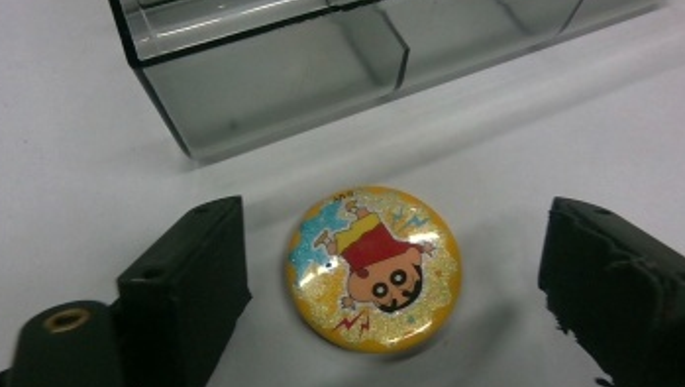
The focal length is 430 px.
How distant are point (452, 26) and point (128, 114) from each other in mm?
99

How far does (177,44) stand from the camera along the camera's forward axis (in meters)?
0.14

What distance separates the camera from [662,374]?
2.43 inches

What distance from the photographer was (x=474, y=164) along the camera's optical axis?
0.13 metres

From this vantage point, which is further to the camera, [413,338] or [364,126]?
[364,126]

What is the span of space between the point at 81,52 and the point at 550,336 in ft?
0.55

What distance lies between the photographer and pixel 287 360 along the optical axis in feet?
0.34

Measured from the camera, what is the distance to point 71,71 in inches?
5.55

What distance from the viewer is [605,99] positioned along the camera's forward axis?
14.1cm

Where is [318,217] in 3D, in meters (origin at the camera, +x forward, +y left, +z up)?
(0.117, 0.006, -0.006)

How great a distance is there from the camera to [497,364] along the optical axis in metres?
0.10

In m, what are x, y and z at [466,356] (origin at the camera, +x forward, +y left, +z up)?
(0.104, -0.031, -0.041)

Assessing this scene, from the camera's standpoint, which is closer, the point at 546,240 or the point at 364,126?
the point at 546,240

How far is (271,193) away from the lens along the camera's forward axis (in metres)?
0.12

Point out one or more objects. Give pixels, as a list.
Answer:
- clear grey compartment box (273,61)

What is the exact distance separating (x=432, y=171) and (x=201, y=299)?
0.260 feet

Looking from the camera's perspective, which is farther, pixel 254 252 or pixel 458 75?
pixel 458 75

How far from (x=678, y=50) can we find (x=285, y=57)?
147 mm
